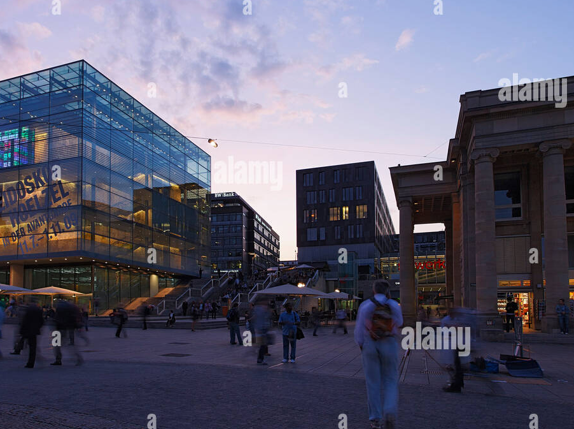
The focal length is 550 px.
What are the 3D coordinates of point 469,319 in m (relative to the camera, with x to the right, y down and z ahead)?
(3.71, 2.13, 11.58)

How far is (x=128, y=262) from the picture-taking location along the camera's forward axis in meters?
51.3

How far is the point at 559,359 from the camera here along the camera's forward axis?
59.2ft

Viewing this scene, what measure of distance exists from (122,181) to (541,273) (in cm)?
3614

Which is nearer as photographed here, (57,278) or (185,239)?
(57,278)

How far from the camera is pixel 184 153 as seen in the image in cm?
6502

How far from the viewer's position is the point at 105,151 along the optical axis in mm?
48248

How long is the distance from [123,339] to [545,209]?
20.5 meters

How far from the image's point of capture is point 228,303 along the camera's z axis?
48544mm

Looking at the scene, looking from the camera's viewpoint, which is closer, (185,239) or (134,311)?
(134,311)

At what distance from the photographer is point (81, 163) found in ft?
147

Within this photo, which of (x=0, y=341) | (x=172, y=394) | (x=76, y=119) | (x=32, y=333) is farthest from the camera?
(x=76, y=119)

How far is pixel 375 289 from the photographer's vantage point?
25.2ft

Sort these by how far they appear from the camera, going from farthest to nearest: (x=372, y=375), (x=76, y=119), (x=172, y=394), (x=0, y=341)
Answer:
(x=76, y=119)
(x=0, y=341)
(x=172, y=394)
(x=372, y=375)

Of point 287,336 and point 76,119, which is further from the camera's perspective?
point 76,119

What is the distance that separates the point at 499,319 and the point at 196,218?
46.8 meters

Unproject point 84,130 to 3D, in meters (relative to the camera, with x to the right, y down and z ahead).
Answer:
(-17.36, -7.13, 45.64)

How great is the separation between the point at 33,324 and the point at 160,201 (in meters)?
45.6

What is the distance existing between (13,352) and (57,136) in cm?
3282

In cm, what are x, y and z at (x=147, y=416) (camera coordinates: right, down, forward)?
(-196, 284, 764)

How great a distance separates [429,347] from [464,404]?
8.30 metres

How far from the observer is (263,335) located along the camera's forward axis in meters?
15.0

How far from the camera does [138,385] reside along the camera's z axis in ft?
34.9
